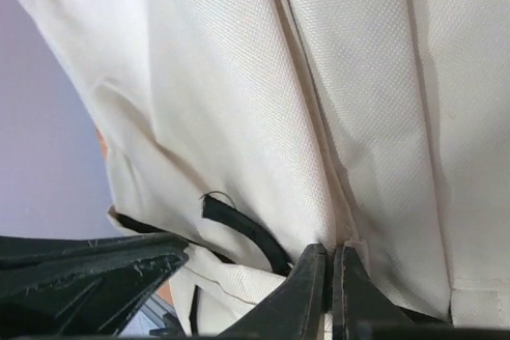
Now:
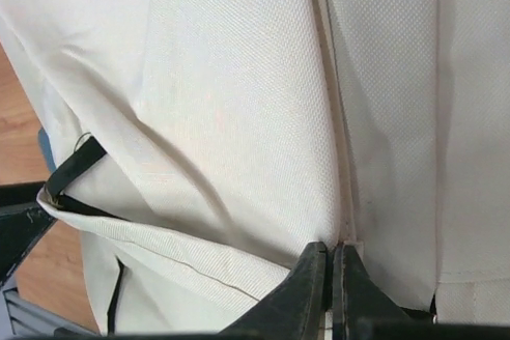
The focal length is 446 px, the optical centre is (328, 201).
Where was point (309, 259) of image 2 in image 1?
on the gripper
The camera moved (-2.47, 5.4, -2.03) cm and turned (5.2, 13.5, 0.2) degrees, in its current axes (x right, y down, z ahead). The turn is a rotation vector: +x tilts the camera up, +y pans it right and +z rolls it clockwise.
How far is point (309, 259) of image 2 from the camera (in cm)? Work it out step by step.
Same point in image 1: it moves with the camera, so can't triangulate
Estimated depth ≈ 12.3 cm
